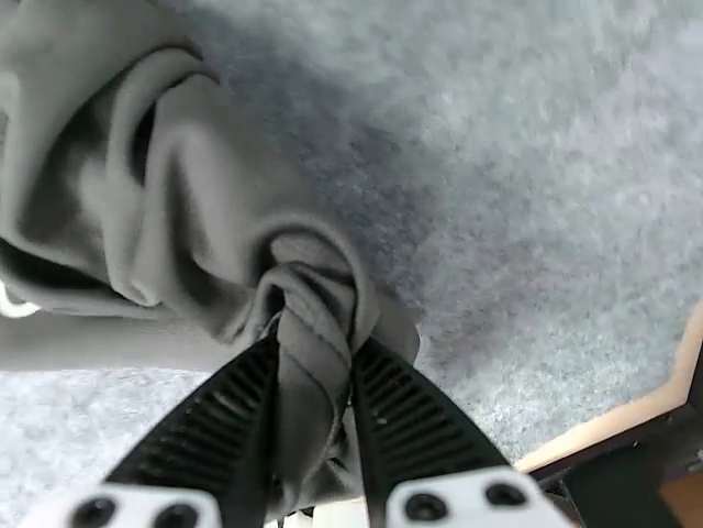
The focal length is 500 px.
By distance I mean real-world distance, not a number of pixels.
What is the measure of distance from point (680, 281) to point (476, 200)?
0.310ft

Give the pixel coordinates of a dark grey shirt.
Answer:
(166,210)

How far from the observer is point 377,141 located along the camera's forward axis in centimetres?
18.9

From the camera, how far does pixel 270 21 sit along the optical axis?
174mm

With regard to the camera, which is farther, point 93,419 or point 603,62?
point 93,419

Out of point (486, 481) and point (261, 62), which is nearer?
point (486, 481)

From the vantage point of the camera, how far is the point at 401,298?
21.2 cm

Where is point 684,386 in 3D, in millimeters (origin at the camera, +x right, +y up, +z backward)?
(156, -57, -225)

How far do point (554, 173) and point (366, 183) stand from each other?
0.072 meters

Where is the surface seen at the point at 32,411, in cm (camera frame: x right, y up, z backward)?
(-14.5, -7.2, -23.8)

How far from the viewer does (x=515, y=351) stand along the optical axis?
219 millimetres

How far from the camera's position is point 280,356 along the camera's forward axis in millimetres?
117

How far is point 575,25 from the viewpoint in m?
0.174

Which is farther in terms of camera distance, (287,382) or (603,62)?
(603,62)

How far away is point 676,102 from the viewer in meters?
0.183

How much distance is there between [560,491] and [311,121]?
212 mm

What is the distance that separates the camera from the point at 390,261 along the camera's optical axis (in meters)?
0.206

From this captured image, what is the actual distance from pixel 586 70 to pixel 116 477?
189 mm
